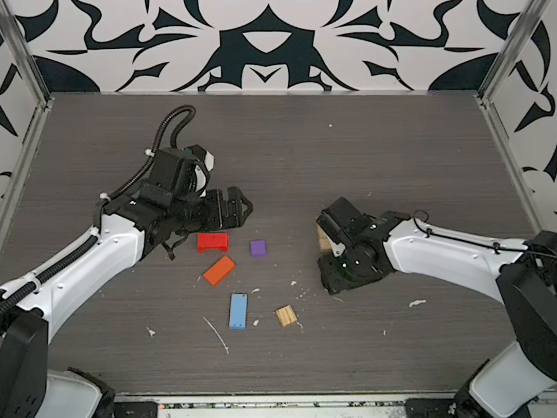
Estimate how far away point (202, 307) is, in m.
0.89
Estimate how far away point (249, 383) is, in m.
0.80
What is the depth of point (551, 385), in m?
0.52
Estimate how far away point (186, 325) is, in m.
0.86
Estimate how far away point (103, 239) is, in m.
0.56
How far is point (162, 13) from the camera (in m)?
1.10
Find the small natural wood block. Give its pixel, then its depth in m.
(287, 316), 0.859 m
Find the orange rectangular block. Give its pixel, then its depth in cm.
(223, 266), 92.4 cm
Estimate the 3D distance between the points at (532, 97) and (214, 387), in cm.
93.2
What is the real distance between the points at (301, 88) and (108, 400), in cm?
86.7
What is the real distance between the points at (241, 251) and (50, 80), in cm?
71.1
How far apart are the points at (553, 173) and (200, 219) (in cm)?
78.9
